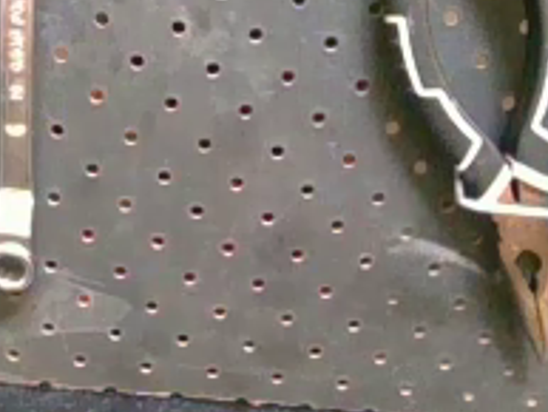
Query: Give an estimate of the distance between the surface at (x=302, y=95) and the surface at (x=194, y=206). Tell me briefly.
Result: About 54 millimeters apart.
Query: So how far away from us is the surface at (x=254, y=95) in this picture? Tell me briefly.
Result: I'd estimate 320 millimeters.
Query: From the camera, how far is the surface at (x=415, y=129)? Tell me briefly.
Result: That's 330 millimeters.
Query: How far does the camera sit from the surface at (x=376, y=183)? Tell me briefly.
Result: I'd estimate 335 millimeters.
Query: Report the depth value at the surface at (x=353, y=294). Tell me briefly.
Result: Around 351 millimeters.
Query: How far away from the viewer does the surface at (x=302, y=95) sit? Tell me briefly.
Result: The surface at (x=302, y=95) sits about 322 millimeters away.
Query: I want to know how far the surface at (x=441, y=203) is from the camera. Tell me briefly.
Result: 340 millimeters from the camera.
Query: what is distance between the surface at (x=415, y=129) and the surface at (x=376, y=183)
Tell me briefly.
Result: Approximately 23 millimeters.
